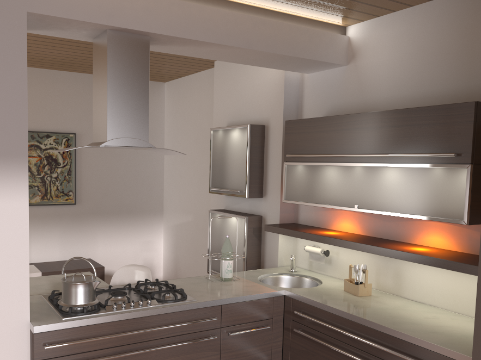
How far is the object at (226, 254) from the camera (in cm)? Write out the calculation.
Edges: (227, 234), (226, 280)
Real size ≈ 32.1 cm
Apparent size = sqrt((227 - 226)^2 + (280 - 234)^2) = 46 px
Focal length ≈ 480 px
Distance from the camera = focal length * real size / apparent size = 480 * 32.1 / 46 = 335.0 cm
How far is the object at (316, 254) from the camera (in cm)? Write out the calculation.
Edges: (304, 250), (326, 257)
Real size ≈ 17.3 cm
Apparent size = sqrt((326 - 304)^2 + (257 - 250)^2) = 23 px
Distance from the camera = focal length * real size / apparent size = 480 * 17.3 / 23 = 361.0 cm
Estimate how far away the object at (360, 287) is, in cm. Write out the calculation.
Edges: (352, 265), (352, 294)
Real size ≈ 19.3 cm
Apparent size = 294 - 265 = 29 px
Distance from the camera = focal length * real size / apparent size = 480 * 19.3 / 29 = 319.4 cm
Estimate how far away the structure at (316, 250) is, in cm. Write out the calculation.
Edges: (303, 247), (329, 253)
Real size ≈ 19.9 cm
Apparent size = sqrt((329 - 303)^2 + (253 - 247)^2) = 27 px
Distance from the camera = focal length * real size / apparent size = 480 * 19.9 / 27 = 353.8 cm
